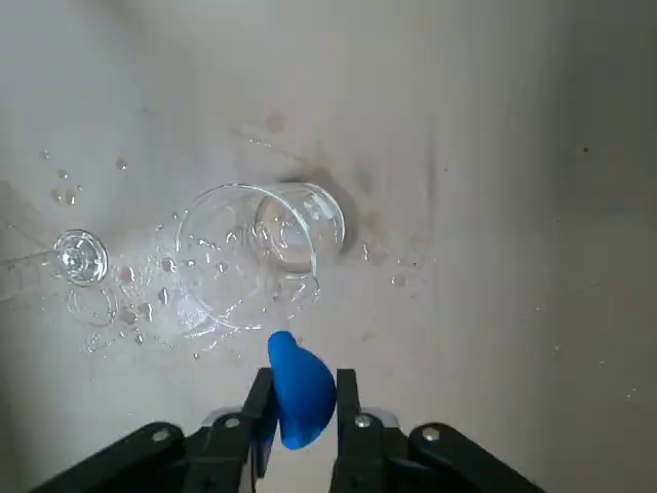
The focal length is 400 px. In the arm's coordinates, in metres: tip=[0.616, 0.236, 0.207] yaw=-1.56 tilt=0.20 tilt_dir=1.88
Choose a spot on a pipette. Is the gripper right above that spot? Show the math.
Pipette: pixel (300, 390)
Going straight down, the gripper lands at: (308, 387)
Offset right in the picture ≈ 0.001 m
Offset up in the picture ≈ 0.009 m
Picture right, in the arm's axes = (cos(yaw), sin(yaw)) = (cos(-1.56), sin(-1.56)) = (0.011, -1.000)
Picture up, in the arm's axes = (-sin(yaw), cos(yaw)) = (1.000, 0.011)
Move = offset right · picture right + offset up · picture up = 0.001 · (0.011, -1.000) + 0.009 · (1.000, 0.011) = (0.009, -0.001) m
Target = tip + move = (0.616, 0.236) + (0.009, -0.001) = (0.625, 0.235) m
Distance to move = √(0.009² + (-0.001)²) = 0.009 m
Lined up (within 0.02 m)? 0.009 < 0.02, so yes
